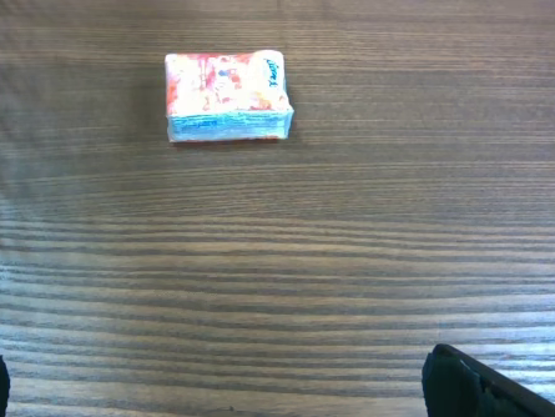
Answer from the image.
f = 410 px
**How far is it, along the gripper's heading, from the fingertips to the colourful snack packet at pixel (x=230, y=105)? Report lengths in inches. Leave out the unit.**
7

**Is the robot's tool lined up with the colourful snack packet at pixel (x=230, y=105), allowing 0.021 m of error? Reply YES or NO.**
NO

